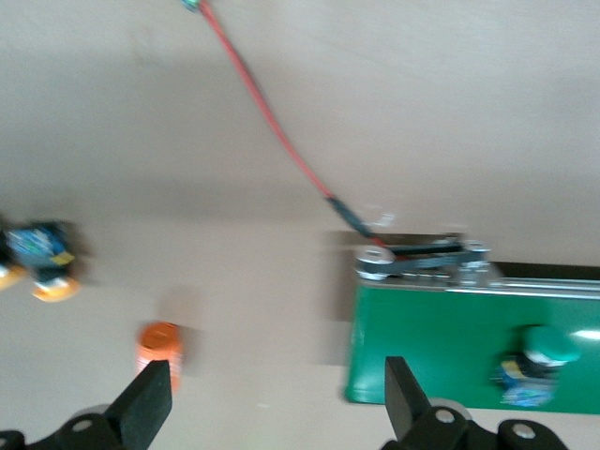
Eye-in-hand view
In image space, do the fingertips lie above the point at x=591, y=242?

No.

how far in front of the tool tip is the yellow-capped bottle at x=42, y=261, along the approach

That'd be 7.8 inches.

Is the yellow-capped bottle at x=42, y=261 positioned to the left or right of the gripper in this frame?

I'd say left.

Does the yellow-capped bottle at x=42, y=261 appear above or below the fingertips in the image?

In the image, the yellow-capped bottle at x=42, y=261 is above the fingertips.

